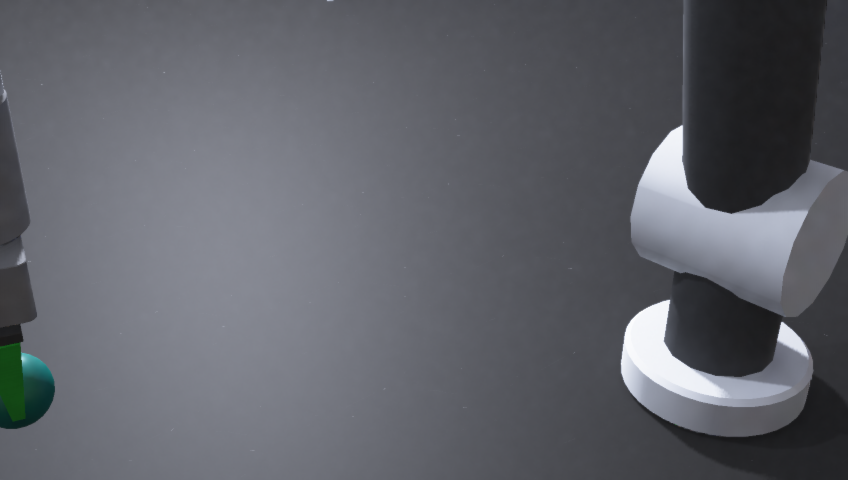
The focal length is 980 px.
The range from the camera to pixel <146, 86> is 130.7 centimeters.
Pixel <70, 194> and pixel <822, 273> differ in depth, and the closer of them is pixel <822, 273>.
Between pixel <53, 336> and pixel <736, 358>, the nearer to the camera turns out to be pixel <736, 358>.
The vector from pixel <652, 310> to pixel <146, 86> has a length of 80.3 centimeters.
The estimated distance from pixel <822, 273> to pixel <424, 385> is 30.0 centimeters.
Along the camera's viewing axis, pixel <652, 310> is 78.6 centimeters out.
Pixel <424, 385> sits 75.8 centimeters from the camera.
